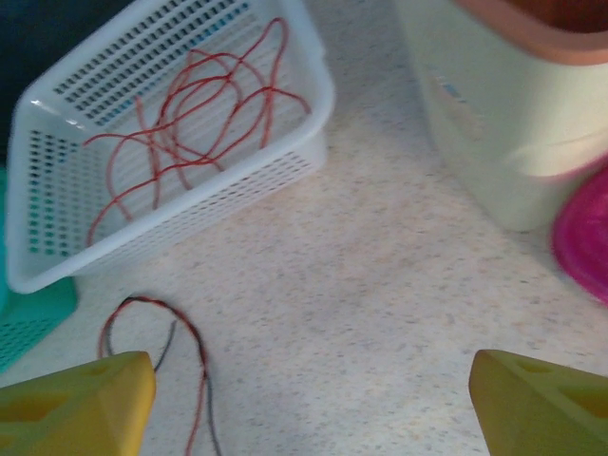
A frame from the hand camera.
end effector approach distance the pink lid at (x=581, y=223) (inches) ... 3.5
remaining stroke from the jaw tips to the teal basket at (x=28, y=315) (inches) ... 9.5
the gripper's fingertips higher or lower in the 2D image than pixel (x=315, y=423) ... higher
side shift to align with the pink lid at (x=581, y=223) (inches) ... right by 5.1
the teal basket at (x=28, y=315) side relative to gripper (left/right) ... left
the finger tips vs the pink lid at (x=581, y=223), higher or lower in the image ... lower
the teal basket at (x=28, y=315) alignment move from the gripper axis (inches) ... left by 11.7 / down by 7.1
